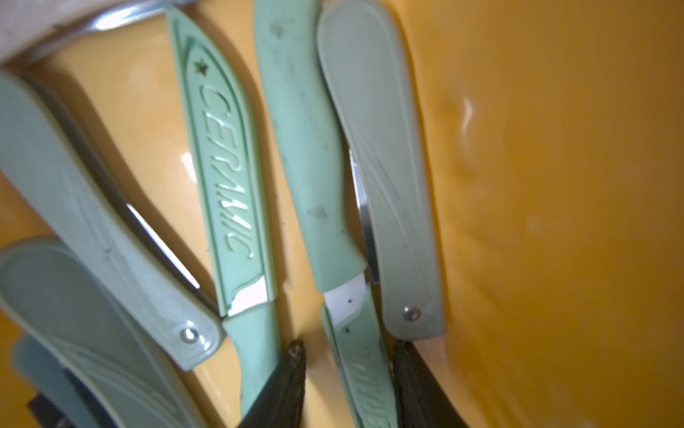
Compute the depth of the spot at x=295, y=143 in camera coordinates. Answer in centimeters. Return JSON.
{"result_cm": 6.9}

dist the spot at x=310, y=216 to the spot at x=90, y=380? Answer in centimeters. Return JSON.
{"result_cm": 8.3}

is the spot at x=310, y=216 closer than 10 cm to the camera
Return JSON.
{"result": true}

